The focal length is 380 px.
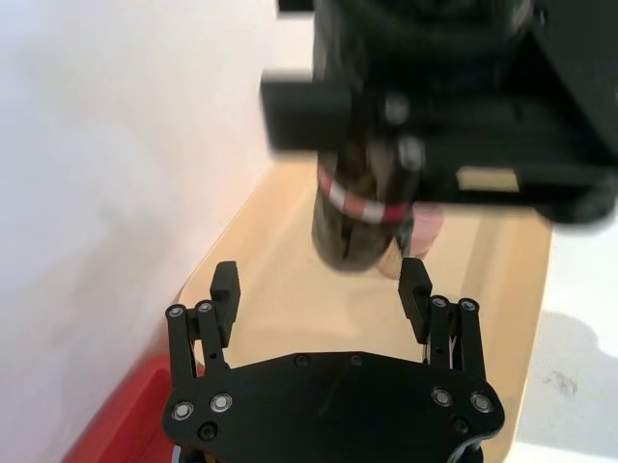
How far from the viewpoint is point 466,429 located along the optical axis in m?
0.079

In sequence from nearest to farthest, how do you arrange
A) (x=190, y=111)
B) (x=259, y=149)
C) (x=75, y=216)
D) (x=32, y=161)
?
(x=32, y=161)
(x=75, y=216)
(x=190, y=111)
(x=259, y=149)

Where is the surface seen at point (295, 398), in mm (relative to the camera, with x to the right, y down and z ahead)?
(-3, 37, 84)

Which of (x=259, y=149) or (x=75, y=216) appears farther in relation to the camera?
(x=259, y=149)

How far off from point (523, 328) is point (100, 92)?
1.076ft

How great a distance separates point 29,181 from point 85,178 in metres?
0.029

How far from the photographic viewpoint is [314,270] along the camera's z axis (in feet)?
1.352

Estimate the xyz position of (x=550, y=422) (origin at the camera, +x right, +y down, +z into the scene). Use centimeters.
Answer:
(20.1, 15.7, 31.1)

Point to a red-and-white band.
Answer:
(350, 200)

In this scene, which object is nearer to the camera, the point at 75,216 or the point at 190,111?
the point at 75,216

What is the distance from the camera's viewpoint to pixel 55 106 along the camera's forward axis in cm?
15.5

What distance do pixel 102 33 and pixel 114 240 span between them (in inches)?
4.22

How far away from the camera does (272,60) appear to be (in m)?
0.341

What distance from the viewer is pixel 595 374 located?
1.107 ft

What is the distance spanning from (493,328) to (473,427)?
0.295 m

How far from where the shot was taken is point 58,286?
7.34 inches

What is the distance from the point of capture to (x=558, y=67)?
72 millimetres

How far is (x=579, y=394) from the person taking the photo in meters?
0.326
